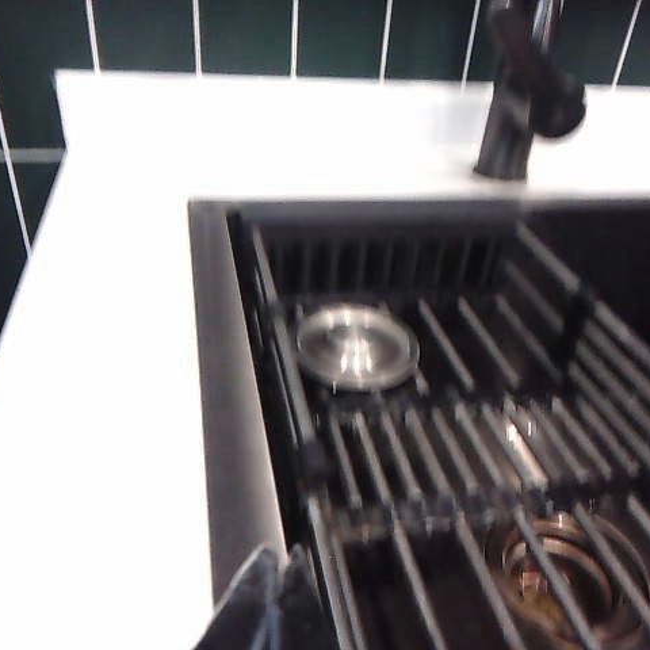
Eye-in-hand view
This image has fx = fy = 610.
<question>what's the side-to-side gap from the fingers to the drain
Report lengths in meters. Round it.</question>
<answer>right by 0.13</answer>
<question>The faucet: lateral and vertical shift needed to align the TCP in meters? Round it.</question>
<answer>right by 0.14, up by 0.01</answer>
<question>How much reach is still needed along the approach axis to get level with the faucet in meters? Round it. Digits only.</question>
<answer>0.38</answer>
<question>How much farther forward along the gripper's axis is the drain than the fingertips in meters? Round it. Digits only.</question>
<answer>0.12</answer>
